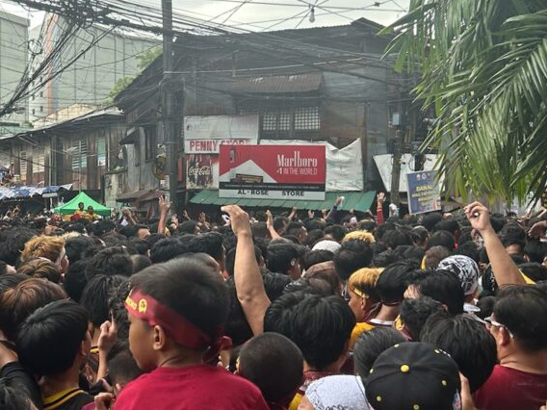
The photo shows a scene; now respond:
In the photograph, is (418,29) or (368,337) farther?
(418,29)

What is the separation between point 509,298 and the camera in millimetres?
3893

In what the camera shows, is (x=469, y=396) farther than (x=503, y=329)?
No

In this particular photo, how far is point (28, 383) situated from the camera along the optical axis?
311 cm

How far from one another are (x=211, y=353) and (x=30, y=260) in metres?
4.02

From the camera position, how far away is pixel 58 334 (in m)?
3.16

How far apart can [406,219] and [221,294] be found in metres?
13.1

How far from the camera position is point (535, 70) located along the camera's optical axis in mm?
6154

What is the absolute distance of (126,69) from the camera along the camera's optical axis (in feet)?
163

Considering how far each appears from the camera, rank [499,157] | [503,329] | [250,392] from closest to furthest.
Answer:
[250,392] → [503,329] → [499,157]

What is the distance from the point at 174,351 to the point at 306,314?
1.50 metres

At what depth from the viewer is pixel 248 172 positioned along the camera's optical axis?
2804 centimetres

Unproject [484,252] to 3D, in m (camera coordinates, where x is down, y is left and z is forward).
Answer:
(0.49, -2.09, 8.31)

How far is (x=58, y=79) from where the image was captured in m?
50.5

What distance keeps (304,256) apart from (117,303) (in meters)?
3.82

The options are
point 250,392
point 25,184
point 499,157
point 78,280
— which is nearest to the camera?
point 250,392

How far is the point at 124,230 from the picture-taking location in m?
12.0

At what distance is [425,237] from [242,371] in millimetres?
7421

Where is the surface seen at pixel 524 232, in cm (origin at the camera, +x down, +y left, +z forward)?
(30, -259, 873)

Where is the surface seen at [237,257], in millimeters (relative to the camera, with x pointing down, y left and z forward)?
(312, 220, 4682)

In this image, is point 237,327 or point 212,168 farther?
point 212,168

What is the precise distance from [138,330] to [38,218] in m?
17.6

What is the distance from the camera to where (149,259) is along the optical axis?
667cm
